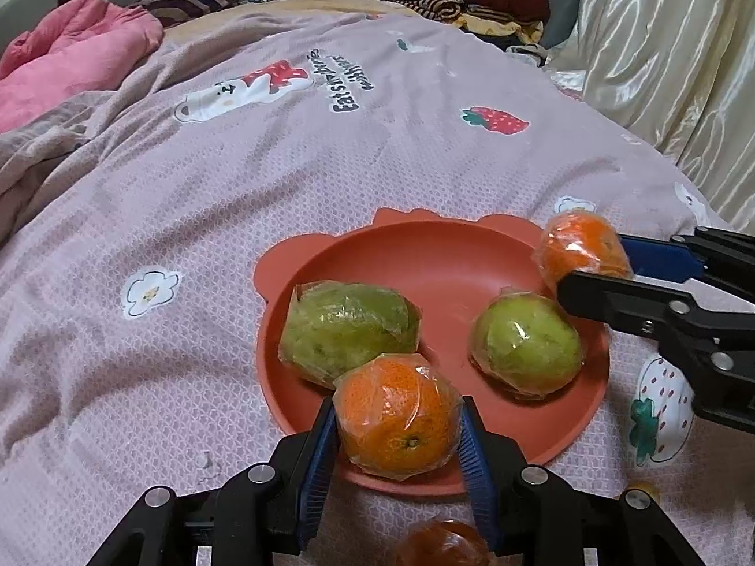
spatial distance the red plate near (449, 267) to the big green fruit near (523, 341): 2.6 inches
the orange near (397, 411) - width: 1.4 inches
